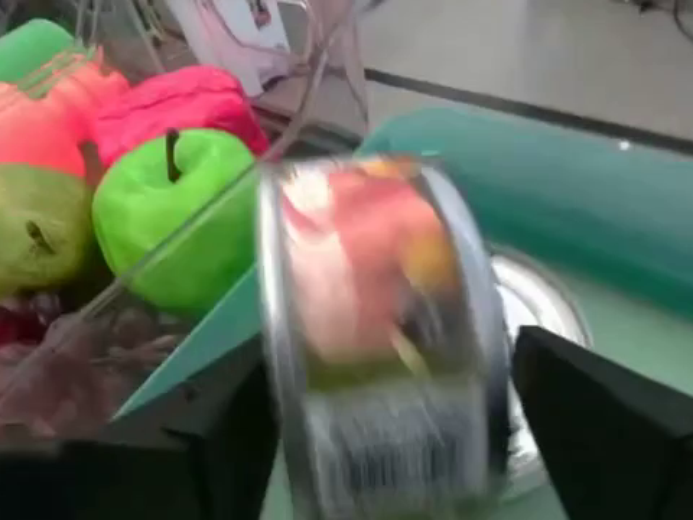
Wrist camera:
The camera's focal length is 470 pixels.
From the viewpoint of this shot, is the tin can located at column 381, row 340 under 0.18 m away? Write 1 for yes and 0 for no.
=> 1
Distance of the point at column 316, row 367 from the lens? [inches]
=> 3.0 in.
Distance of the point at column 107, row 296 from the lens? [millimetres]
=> 175 mm.
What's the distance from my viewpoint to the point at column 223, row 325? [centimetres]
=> 15.2 cm.
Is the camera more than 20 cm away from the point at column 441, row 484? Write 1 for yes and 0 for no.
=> 0
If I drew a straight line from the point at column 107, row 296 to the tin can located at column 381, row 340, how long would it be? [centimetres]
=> 13.6 cm.
